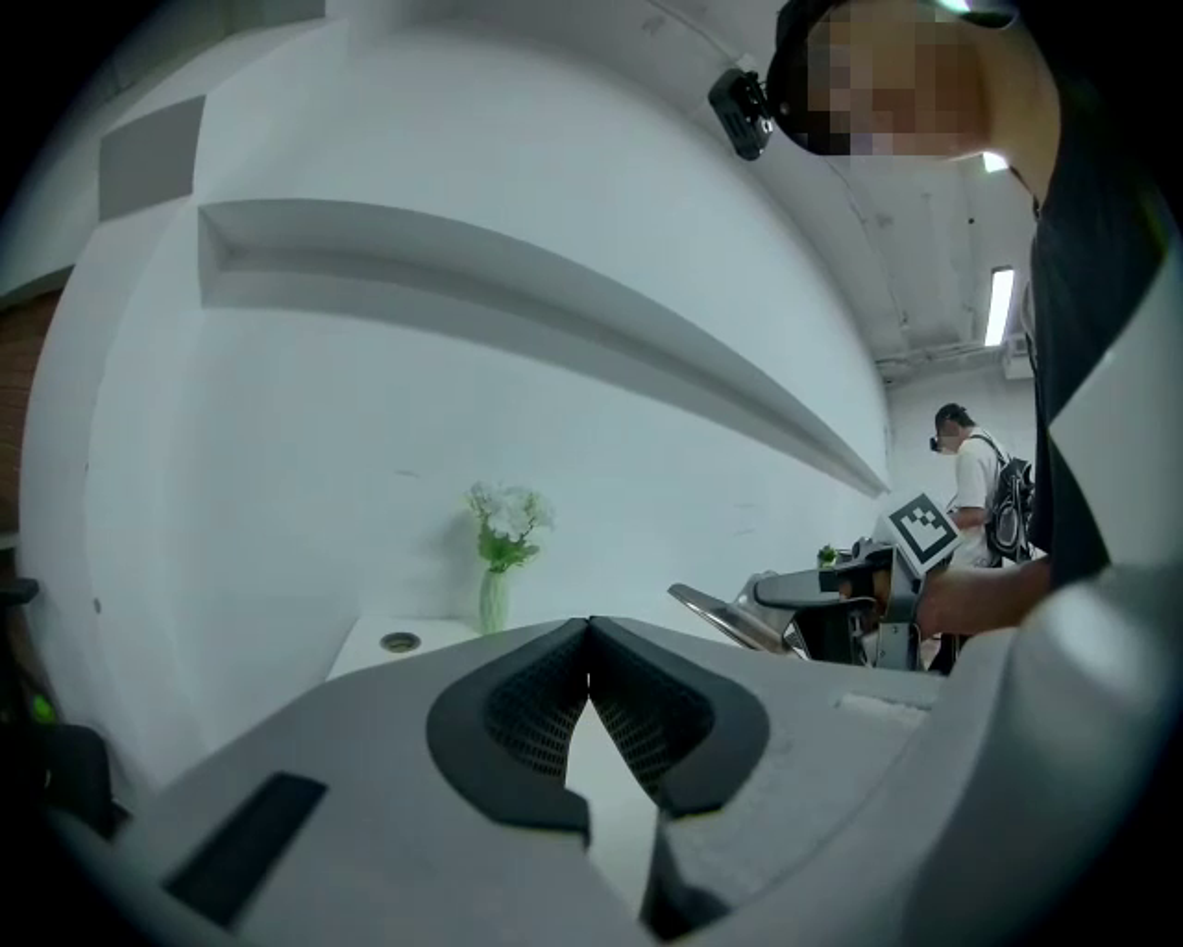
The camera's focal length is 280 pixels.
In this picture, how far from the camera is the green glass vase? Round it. Measured from the camera, the green glass vase is 47 cm away.
